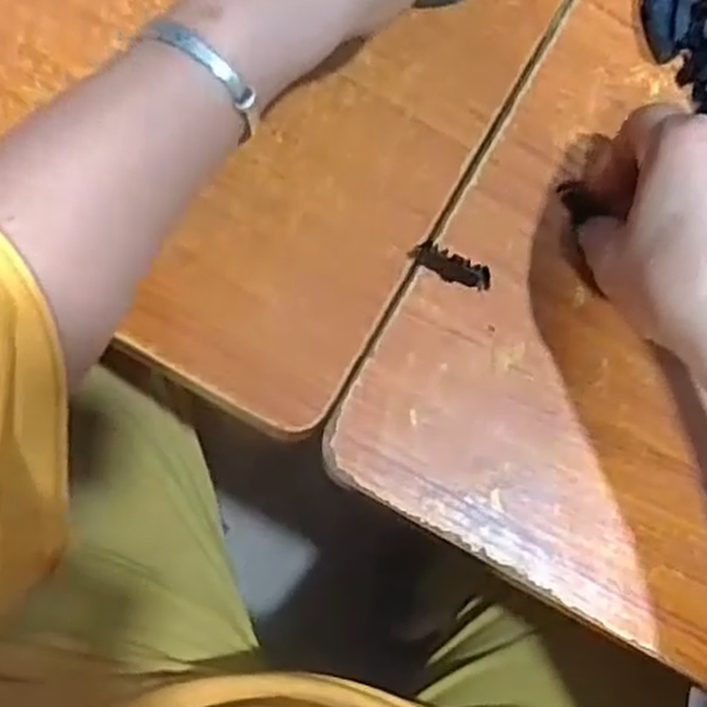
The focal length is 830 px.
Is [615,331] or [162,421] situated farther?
[162,421]

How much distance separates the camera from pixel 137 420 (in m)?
0.490

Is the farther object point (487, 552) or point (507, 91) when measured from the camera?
point (507, 91)

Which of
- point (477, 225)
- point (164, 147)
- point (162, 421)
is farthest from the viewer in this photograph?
point (162, 421)

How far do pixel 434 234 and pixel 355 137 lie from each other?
5.8cm

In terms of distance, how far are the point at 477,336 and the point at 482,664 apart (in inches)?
8.68

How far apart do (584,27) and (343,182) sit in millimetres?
143

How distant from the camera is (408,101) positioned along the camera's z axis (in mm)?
409

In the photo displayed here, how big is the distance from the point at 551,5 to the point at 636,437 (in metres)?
0.213

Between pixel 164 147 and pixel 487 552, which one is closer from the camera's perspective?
pixel 164 147

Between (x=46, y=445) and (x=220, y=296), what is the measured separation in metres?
0.110

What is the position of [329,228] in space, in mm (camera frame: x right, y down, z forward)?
(-10, -55, 393)

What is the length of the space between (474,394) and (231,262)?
0.123m

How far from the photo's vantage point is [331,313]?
38.3 centimetres

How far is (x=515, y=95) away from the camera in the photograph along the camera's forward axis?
0.415 metres

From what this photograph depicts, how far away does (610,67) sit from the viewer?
0.424 meters

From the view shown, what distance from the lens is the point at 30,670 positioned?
0.389 metres

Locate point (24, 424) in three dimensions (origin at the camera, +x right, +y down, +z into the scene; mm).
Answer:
(-112, 25, 288)

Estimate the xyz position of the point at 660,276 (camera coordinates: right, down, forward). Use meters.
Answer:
(0.113, -0.027, 0.309)

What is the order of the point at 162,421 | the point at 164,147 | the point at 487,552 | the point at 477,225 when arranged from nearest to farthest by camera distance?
the point at 164,147, the point at 487,552, the point at 477,225, the point at 162,421

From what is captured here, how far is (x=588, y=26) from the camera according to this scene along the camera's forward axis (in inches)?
16.82

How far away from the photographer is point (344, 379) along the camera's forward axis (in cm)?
37.4

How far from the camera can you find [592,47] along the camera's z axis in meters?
0.425
